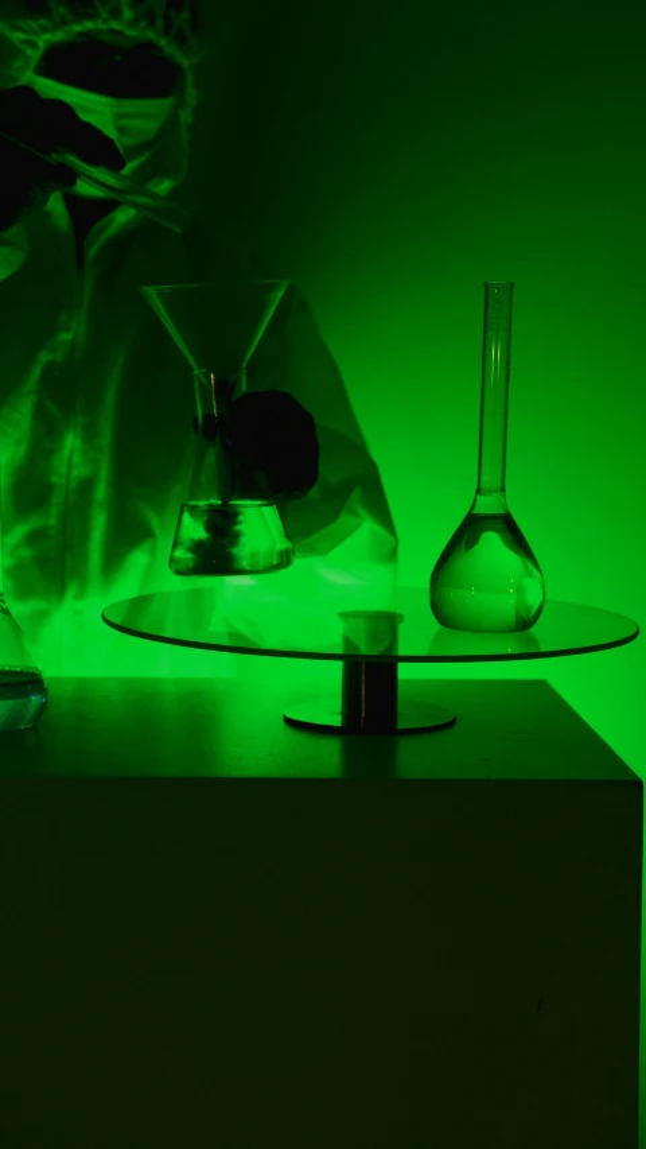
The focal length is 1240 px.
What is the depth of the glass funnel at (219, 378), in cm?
120.6
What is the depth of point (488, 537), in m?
1.03
